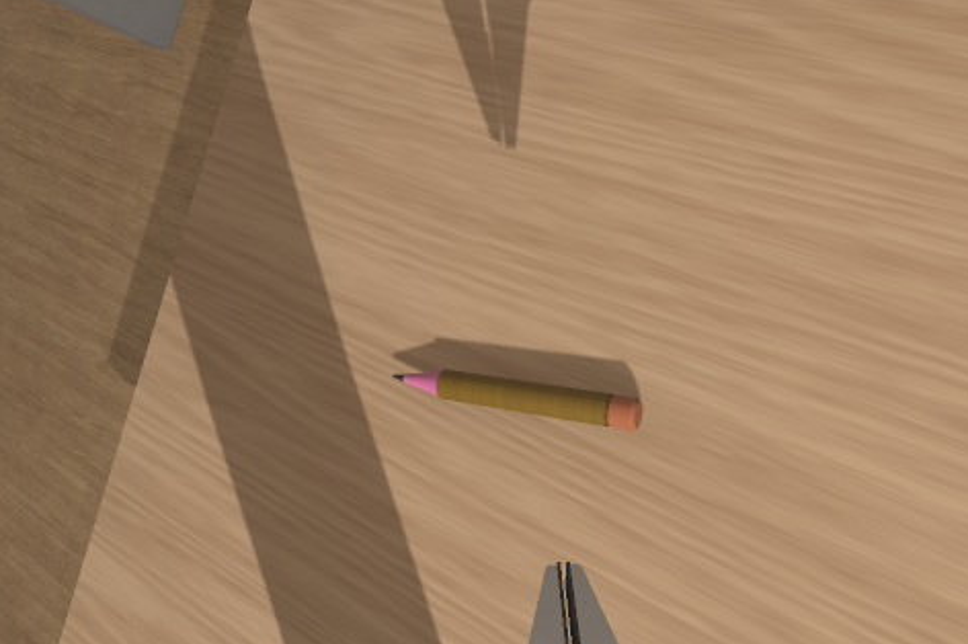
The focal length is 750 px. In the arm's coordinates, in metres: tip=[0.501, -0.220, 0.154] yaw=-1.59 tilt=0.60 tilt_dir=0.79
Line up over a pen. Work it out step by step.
Pen: pixel (532, 398)
Spot straight below the gripper: (665, 515)
Error right in the image ≈ -0.039 m
Error up in the image ≈ 0.034 m
Image right, in the arm's axes = (cos(yaw), sin(yaw)) = (cos(-1.59), sin(-1.59)) = (-0.019, -1.000)
Image up, in the arm's axes = (-sin(yaw), cos(yaw)) = (1.000, -0.019)
Move = error right × image right + error up × image up = -0.039 × (-0.019, -1.000) + 0.034 × (1.000, -0.019) = (0.035, 0.038) m
New position = tip + move = (0.501, -0.220) + (0.035, 0.038) = (0.536, -0.182) m
Distance to move = √(0.035² + 0.038²) = 0.052 m
Already lined up (within 0.02 m)? 0.052 ≥ 0.02, so no
